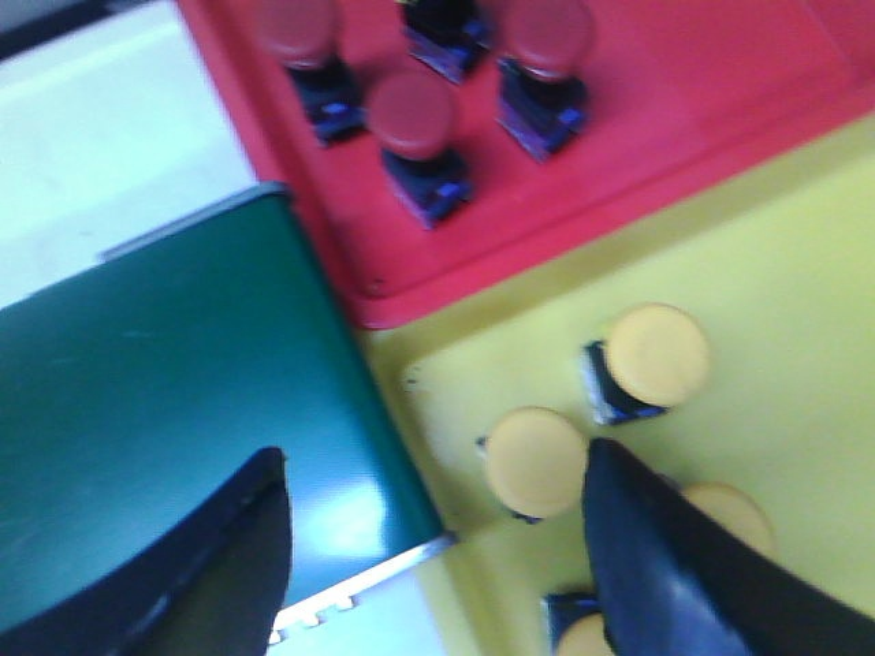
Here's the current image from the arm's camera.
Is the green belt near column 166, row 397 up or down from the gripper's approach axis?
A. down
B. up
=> A
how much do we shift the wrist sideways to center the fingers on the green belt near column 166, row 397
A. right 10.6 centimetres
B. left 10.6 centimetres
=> B
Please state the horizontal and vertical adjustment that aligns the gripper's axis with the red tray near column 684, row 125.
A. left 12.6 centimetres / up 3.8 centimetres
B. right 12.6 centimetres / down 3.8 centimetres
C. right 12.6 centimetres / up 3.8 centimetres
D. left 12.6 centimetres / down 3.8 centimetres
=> C
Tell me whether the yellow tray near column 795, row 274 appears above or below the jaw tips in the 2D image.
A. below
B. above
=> B
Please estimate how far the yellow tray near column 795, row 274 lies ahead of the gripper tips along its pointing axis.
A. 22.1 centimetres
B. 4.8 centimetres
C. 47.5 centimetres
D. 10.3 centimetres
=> A
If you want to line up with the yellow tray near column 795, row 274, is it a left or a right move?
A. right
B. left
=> A
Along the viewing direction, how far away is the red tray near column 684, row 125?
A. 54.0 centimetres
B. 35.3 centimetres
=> B
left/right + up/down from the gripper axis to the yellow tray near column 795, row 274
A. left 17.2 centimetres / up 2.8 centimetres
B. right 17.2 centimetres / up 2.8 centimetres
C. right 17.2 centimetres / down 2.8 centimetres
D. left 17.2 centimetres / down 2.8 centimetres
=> C
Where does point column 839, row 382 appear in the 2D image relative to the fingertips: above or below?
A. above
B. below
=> A
